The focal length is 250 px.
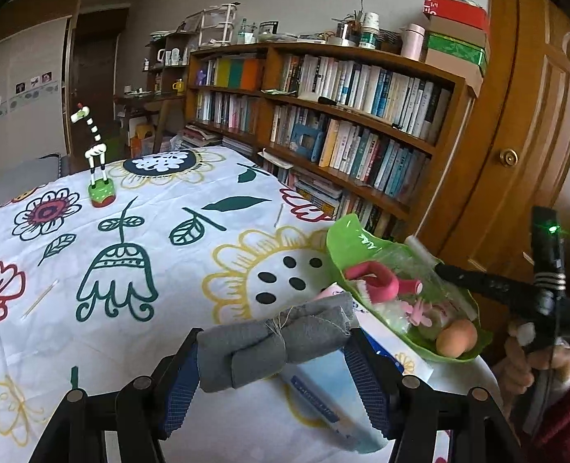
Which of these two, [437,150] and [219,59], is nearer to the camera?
[437,150]

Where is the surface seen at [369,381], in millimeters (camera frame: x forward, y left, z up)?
(78, -32, -54)

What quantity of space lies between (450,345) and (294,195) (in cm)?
34.1

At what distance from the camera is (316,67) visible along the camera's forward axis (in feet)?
2.982

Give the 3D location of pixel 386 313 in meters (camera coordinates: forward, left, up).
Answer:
(0.224, -0.100, -0.077)

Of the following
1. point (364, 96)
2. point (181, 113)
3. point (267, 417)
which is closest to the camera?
point (267, 417)

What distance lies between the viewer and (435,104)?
2.157 ft

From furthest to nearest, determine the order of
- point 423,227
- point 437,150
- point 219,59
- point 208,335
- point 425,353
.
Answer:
point 219,59, point 423,227, point 437,150, point 425,353, point 208,335

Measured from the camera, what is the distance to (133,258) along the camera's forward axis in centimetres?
25.5

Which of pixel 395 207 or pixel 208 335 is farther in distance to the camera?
pixel 395 207

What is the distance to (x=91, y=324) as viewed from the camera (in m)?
0.177

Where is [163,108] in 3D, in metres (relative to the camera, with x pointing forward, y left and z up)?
(1.467, 0.822, 0.882)

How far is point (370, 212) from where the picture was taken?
972 mm

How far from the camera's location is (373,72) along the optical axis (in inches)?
30.09

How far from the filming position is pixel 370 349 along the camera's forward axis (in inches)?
3.60

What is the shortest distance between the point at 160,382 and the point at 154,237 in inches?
10.10

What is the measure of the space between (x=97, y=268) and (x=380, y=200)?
0.846m

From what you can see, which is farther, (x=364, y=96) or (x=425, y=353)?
(x=364, y=96)

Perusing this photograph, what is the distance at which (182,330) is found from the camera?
0.202 m

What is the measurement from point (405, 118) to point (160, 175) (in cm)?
77.9

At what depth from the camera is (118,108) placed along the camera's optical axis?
3279 mm

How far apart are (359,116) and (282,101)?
17.21 inches

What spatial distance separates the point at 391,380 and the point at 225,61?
1.693m
